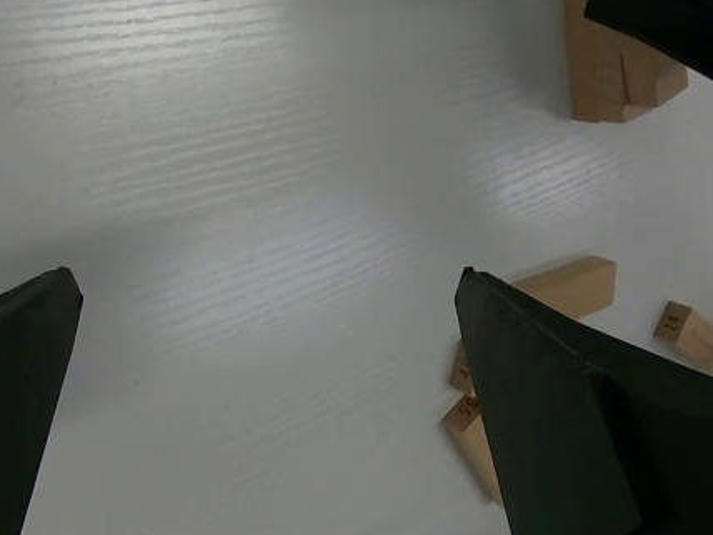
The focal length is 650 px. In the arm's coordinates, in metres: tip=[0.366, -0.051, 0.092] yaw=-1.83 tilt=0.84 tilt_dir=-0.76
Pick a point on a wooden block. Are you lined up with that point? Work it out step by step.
Wooden block: at (683, 329)
Spot straight below the gripper: (150, 225)
Offset right in the picture ≈ 0.325 m
Offset up in the picture ≈ -0.096 m
Picture right, in the arm's axes = (cos(yaw), sin(yaw)) = (cos(-1.83), sin(-1.83)) = (-0.256, -0.967)
Picture up, in the arm's axes = (-sin(yaw), cos(yaw)) = (0.967, -0.256)
Move = offset right × picture right + offset up × picture up = 0.325 × (-0.256, -0.967) + (-0.096) × (0.967, -0.256) = (-0.176, -0.290) m
Goal = tip + move = (0.366, -0.051) + (-0.176, -0.290) = (0.190, -0.341) m
Distance to move = √((-0.176)² + (-0.290)²) = 0.339 m
Lined up (within 0.02 m)? 0.339 ≥ 0.02, so no
